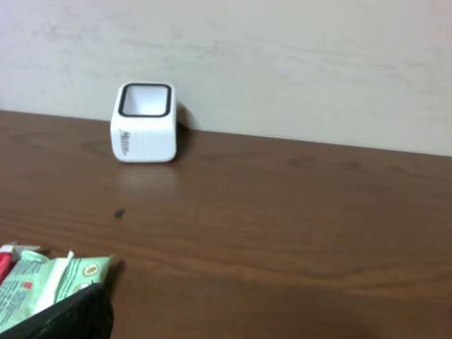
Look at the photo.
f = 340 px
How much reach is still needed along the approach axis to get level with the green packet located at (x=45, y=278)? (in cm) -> 14.1 centimetres
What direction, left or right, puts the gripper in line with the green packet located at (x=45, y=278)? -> left
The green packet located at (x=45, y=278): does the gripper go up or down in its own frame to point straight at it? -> down
